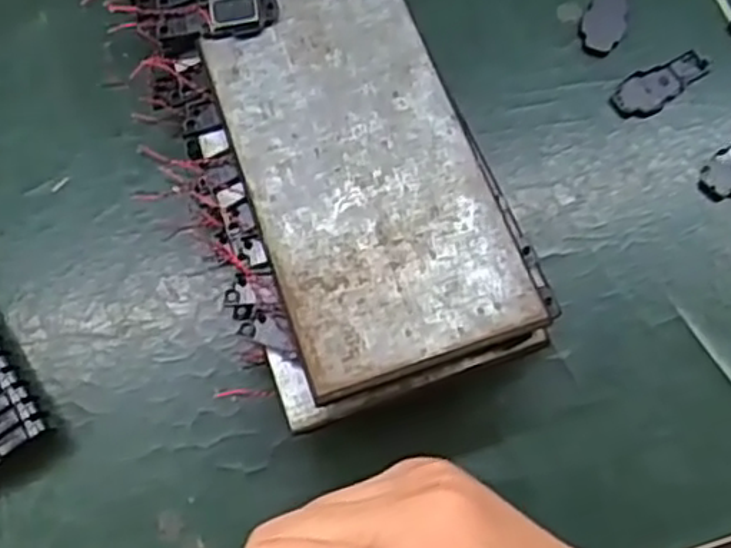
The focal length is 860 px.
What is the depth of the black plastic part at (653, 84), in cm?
32.3
